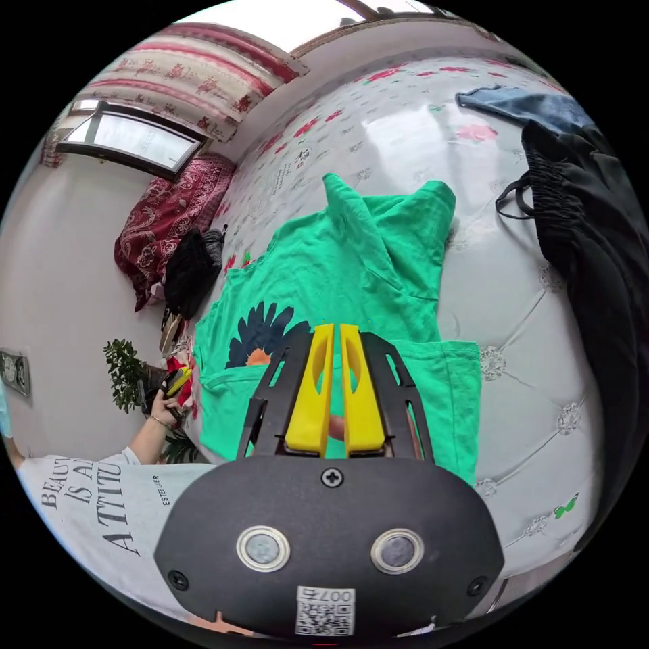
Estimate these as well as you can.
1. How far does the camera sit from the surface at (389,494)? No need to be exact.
Around 0.04 m
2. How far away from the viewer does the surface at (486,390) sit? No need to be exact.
Around 0.15 m
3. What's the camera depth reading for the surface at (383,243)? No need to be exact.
Around 0.22 m
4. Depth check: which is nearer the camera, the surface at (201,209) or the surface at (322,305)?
The surface at (322,305)
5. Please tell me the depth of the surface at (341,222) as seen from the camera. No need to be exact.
Around 0.29 m
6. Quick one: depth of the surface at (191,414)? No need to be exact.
Around 0.68 m
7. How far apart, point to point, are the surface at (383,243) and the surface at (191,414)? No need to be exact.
Around 0.94 m
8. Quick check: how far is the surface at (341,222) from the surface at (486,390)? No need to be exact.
Around 0.32 m
